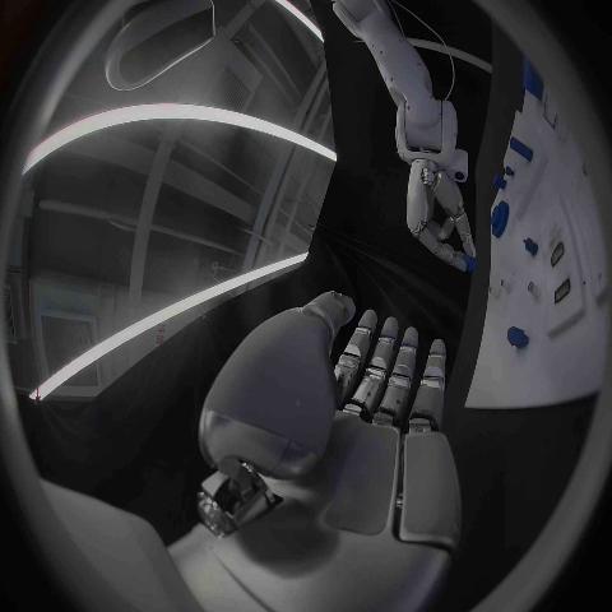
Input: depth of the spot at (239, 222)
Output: about 2.277 meters
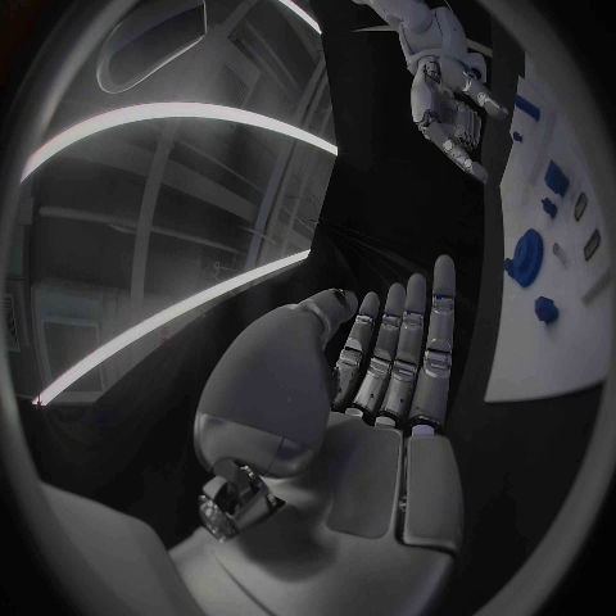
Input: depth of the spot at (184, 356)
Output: about 0.615 meters
